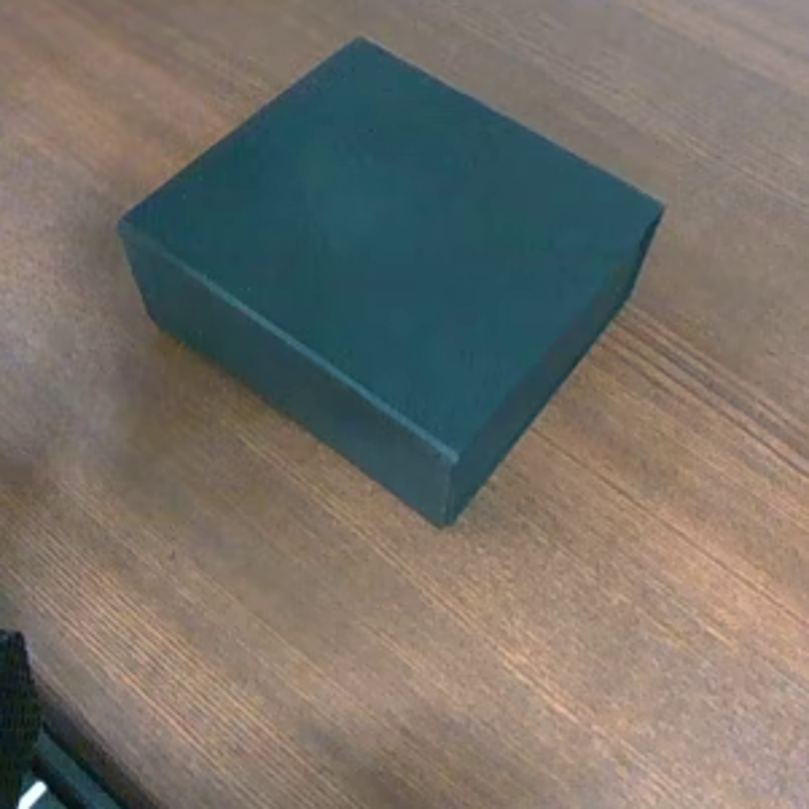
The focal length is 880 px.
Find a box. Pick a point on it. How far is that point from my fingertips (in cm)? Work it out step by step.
Where the fingertips would meet: at (452, 680), depth: about 9.5 cm
Box: at (388, 253), depth: about 41.5 cm
Ahead = object depth - fingertip depth = 41.5 - 9.5 = 32.0 cm
Right of the fingertips: about -3.1 cm
Down from the fingertips: about -8.5 cm
Distance = sqrt(ahead^2 + right^2 + down^2) = sqrt(32.0^2 + (-3.1)^2 + (-8.5)^2) = 33.3 cm
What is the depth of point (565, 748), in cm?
38.4
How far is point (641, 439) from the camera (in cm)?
46.7
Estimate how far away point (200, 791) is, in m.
0.37
